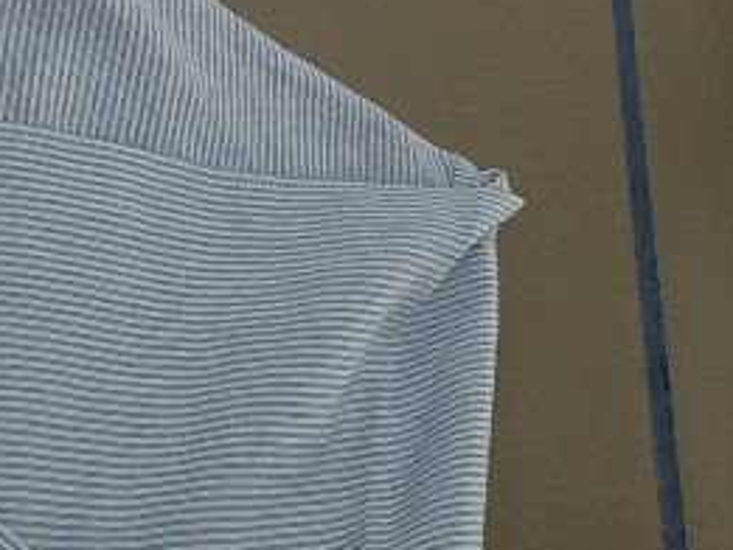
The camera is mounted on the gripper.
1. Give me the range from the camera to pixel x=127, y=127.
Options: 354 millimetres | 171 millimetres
354 millimetres
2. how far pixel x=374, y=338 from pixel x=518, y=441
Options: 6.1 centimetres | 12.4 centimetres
6.1 centimetres
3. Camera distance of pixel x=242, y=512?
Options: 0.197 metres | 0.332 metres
0.332 metres
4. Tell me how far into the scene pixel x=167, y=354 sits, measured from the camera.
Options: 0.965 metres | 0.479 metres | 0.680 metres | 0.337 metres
0.337 metres
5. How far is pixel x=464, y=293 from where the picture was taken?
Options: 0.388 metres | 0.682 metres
0.388 metres
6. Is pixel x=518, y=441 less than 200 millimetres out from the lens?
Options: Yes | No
No
